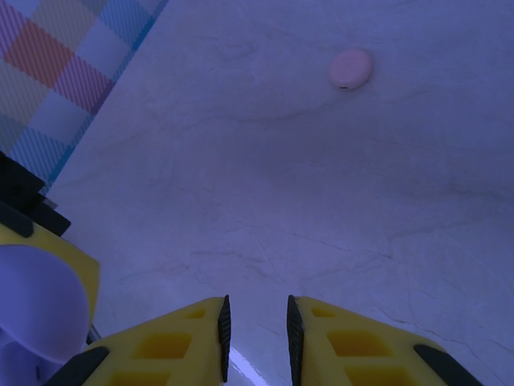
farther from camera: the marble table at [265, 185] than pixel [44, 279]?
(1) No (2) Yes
2
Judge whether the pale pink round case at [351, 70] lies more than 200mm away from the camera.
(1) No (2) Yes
2
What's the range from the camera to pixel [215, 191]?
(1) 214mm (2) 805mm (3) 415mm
3
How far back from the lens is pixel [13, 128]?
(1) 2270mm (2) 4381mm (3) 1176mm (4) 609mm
4
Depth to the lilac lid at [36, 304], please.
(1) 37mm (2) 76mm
2
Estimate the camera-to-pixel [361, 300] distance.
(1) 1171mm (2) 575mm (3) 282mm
3
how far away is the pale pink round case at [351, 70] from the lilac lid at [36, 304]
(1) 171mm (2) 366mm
2
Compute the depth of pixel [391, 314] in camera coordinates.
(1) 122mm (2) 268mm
2
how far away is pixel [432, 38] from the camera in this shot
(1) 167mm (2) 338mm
2
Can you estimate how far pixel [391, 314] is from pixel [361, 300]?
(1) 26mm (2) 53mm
1
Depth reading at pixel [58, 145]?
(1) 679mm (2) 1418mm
1
